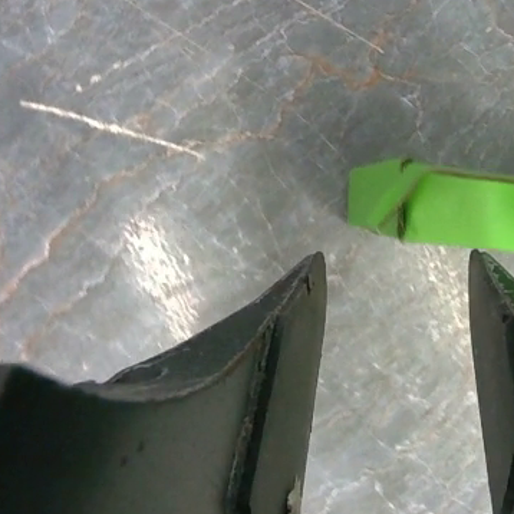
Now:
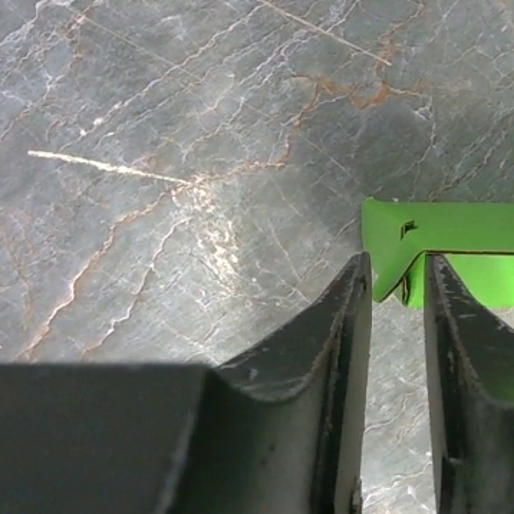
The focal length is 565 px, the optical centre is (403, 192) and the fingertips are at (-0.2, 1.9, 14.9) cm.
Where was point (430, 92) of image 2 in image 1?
[418, 81]
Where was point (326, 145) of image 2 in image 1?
[317, 123]
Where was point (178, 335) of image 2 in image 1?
[152, 303]
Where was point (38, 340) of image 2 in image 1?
[3, 299]
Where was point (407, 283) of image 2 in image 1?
[403, 213]
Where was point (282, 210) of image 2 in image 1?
[269, 182]
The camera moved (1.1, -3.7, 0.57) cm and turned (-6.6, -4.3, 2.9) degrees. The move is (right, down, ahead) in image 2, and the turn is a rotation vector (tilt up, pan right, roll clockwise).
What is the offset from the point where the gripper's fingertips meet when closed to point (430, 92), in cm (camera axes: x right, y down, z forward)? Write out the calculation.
Match in image 1: (418, 81)
Lens distortion: small
With the camera's turn undone = (418, 81) rotated by (6.6, 4.3, -2.9) degrees = (454, 9)
Shift in y = 9 - 92 = -83 px
Pixels from centre = 9 - 192 = -183 px
Depth = (focal length · move down - pixels from centre · move ahead) / shift = (565 · (-3.7) - (-183) · 0.57) / (-83) = (-2090.5 - (-104.31)) / (-83) = -1986.19 / (-83) = 23.9 cm
Right of the camera = (x - centre x) · depth / focal length = (430 - 403) · 23.9 / 565 = 1.1 cm
Down from the camera = (y - centre y) · depth / focal length = (92 - 192) · 23.9 / 565 = -4.2 cm
From the fingertips = (right, down, depth) - fingertips = (1.1, -4.2, 23.9) - (-0.2, 1.9, 14.9) = (1.3, -6.1, 9.0) cm
Is that point where the fingertips would close? no
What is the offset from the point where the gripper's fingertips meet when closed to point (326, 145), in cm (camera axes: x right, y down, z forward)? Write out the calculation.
Match in image 1: (317, 123)
Lens distortion: small
With the camera's turn undone = (317, 123) rotated by (6.6, 4.3, -2.9) degrees = (354, 60)
Shift in y = 60 - 145 = -85 px
Pixels from centre = 60 - 192 = -132 px
Depth = (focal length · move down - pixels from centre · move ahead) / shift = (565 · (-3.7) - (-132) · 0.57) / (-85) = (-2090.5 - (-75.24)) / (-85) = -2015.26 / (-85) = 23.7 cm
Right of the camera = (x - centre x) · depth / focal length = (326 - 403) · 23.7 / 565 = -3.2 cm
Down from the camera = (y - centre y) · depth / focal length = (145 - 192) · 23.7 / 565 = -2.0 cm
From the fingertips = (right, down, depth) - fingertips = (-3.2, -2.0, 23.7) - (-0.2, 1.9, 14.9) = (-3.0, -3.9, 8.8) cm
Is that point where the fingertips would close? no
